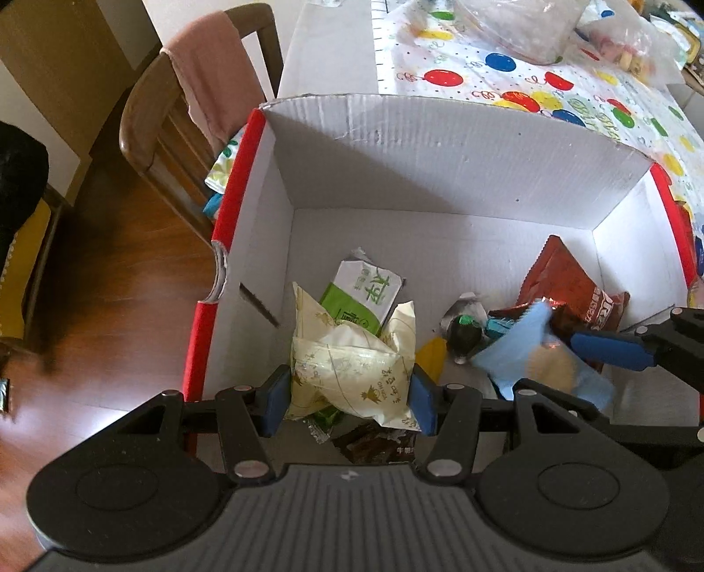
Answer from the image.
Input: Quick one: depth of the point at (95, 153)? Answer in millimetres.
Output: ~1364 mm.
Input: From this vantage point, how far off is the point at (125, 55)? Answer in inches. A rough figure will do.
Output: ~55 in.
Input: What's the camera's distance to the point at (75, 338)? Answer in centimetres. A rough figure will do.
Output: ~100 cm.
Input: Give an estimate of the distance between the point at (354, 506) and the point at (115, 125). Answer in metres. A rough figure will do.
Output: ~2.25 m.
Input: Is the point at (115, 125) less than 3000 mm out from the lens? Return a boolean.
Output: True
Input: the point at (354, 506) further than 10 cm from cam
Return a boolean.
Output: False
